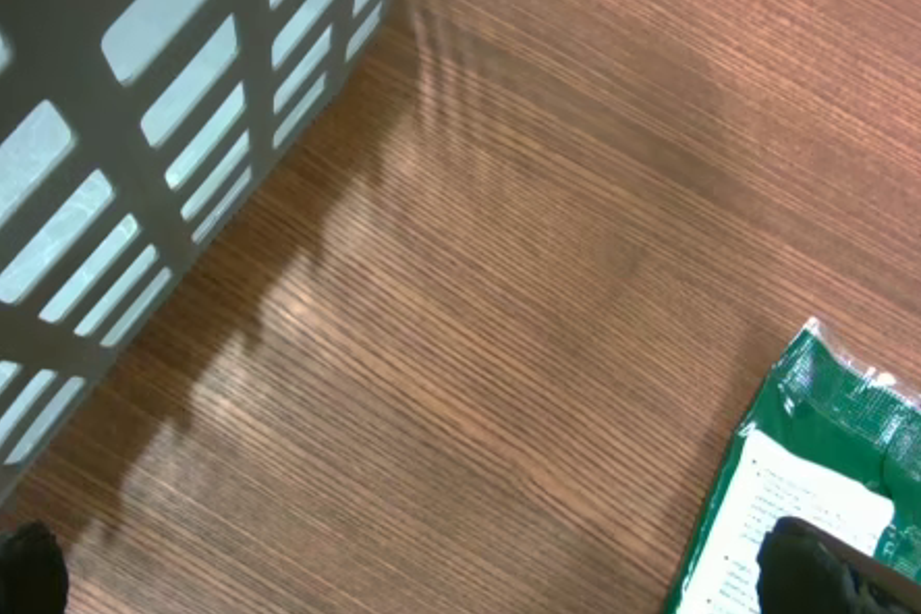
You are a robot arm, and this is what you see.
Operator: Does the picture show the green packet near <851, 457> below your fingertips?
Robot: no
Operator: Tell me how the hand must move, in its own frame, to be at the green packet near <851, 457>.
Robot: right 15.1 centimeters, then down 7.3 centimeters, then forward 11.8 centimeters
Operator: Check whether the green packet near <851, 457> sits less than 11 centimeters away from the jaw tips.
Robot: no
